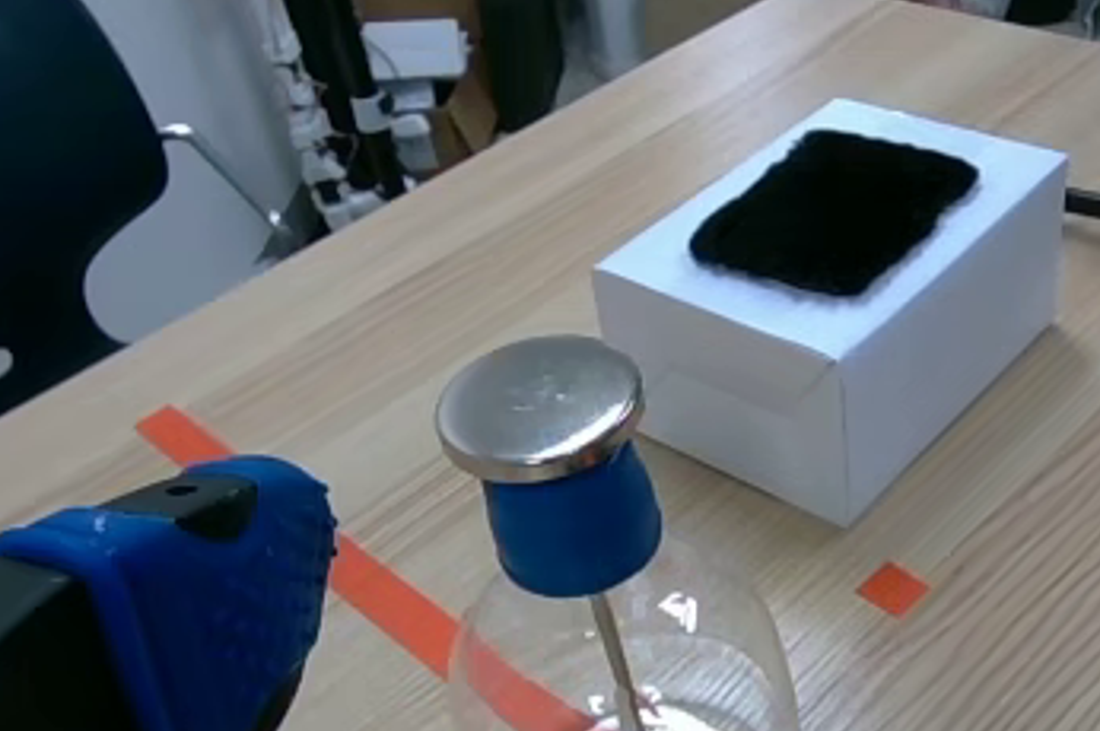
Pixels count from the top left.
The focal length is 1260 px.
<question>How wide is the blue stopper at (580, 535), for grasping purposes in cm?</question>
<answer>3.8 centimeters</answer>
<question>camera to the blue stopper at (580, 535) distance pls
In cm, please.</question>
<answer>28.3 centimeters</answer>
